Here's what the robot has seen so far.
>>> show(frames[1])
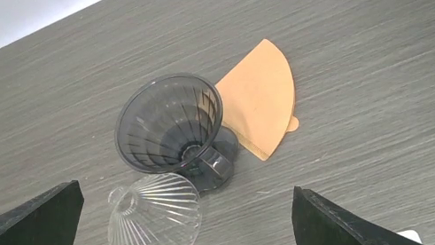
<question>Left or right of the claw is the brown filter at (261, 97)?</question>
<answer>Right, that's it.</answer>
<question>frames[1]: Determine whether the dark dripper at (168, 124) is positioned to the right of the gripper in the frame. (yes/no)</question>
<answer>No.</answer>
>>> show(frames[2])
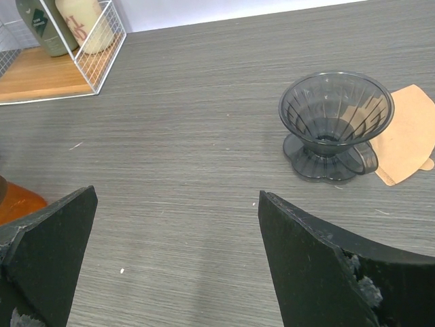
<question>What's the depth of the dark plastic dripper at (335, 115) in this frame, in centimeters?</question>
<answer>34.4 cm or so.</answer>
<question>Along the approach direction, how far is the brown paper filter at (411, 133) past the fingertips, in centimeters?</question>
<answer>Still 16.5 cm.</answer>
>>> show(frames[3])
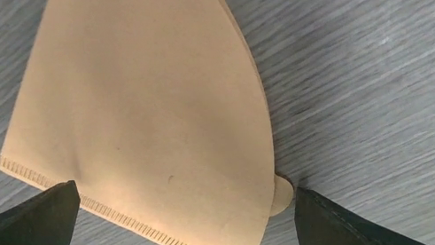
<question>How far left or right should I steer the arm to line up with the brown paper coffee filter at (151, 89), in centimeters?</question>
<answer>1.2 cm left to line up with the brown paper coffee filter at (151, 89).</answer>
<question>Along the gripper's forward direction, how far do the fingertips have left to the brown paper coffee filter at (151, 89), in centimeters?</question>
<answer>2.5 cm forward.</answer>
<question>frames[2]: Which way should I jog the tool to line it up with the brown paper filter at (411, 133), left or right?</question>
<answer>Pretty sure it's right.</answer>
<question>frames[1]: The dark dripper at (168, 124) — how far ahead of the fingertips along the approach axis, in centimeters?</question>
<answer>Approximately 19.5 cm.</answer>
